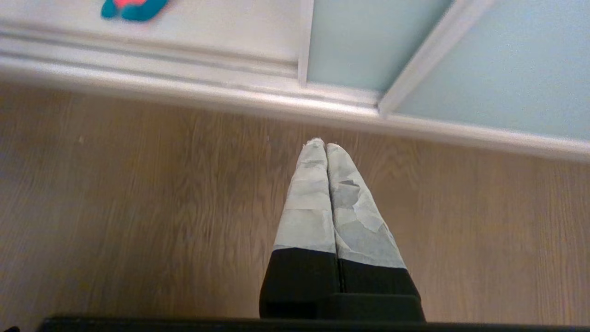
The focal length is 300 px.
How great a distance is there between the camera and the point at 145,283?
1.838ft

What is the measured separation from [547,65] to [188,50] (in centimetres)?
56.7

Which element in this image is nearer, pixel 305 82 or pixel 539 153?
pixel 305 82

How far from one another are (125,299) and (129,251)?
0.293 feet

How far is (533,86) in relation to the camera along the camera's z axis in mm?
394

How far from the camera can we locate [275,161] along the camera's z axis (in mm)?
604

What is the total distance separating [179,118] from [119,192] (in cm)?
19.0

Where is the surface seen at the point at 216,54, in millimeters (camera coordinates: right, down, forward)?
(-156, -222, 576)

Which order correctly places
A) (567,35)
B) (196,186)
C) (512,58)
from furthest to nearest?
(196,186) > (512,58) > (567,35)

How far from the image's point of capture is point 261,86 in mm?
567

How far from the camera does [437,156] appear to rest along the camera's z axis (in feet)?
2.006

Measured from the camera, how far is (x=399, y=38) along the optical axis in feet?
1.279

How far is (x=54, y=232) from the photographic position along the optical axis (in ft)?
1.872

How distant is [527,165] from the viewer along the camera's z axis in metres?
0.617

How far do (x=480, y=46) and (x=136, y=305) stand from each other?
68.2 centimetres

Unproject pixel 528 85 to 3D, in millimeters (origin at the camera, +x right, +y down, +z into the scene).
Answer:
(311, -111, 393)

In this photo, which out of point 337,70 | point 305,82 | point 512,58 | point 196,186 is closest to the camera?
point 512,58

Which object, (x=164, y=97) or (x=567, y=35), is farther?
(x=164, y=97)

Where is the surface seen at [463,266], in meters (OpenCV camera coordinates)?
(0.329, 0.193, 0.581)

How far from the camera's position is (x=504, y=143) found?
1.924 ft

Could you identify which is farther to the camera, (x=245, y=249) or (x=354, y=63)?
(x=245, y=249)

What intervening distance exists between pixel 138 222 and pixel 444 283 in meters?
0.608

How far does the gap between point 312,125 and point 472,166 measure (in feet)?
1.123
